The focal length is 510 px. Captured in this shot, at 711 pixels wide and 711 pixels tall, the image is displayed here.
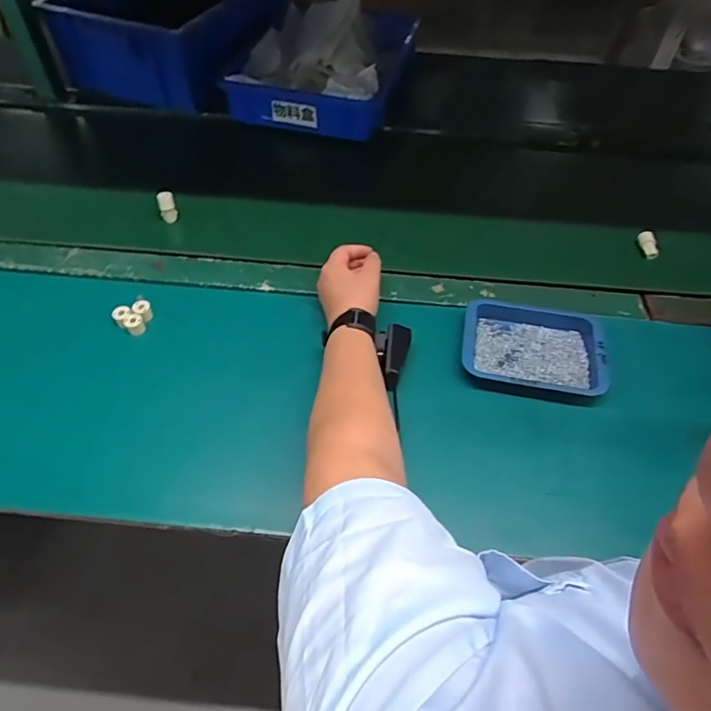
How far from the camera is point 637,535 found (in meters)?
0.453

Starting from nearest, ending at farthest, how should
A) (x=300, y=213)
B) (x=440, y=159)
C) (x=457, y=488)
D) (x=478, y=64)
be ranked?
(x=457, y=488) → (x=300, y=213) → (x=440, y=159) → (x=478, y=64)

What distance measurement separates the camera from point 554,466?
0.517 meters

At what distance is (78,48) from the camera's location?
89.0 centimetres

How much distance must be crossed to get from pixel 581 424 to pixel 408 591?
39.8cm

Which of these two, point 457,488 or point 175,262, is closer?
point 457,488

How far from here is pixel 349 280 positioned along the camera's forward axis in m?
0.583

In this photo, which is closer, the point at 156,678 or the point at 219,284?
the point at 219,284

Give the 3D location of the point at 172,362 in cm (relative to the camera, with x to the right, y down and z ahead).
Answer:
(-26.8, 1.0, 74.5)

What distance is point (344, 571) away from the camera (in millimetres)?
244

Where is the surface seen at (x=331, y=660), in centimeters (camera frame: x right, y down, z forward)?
(-0.9, 11.5, 19.1)

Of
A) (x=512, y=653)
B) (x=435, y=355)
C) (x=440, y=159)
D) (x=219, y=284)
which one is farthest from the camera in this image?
(x=440, y=159)

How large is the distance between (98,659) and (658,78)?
1691mm

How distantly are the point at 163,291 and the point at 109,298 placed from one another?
0.078m

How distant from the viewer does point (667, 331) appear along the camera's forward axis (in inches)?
24.09

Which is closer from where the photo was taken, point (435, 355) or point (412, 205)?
point (435, 355)

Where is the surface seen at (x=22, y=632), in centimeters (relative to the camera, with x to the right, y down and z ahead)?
(-70.2, 58.2, 106.9)

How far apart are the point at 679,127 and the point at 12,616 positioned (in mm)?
1733

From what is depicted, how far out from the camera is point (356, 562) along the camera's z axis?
24.6 cm

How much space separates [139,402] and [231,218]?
0.314 m

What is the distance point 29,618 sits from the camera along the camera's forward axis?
109.9 centimetres

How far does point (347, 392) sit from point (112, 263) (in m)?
0.435

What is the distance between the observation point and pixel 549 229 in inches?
30.07
